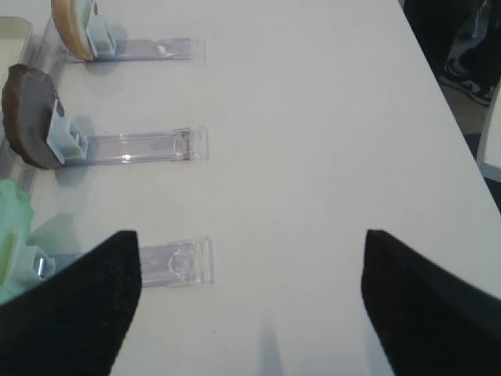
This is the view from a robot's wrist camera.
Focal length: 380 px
For alignment with the lettuce @ (12, 236), what lateral step should the arm take? Give it in mm.

Left by 176 millimeters.

If the gripper moves 70 millimeters in the direction it points, is it still short of the lettuce @ (12, 236), or not? Write 1 for yes and 0 for no.

1

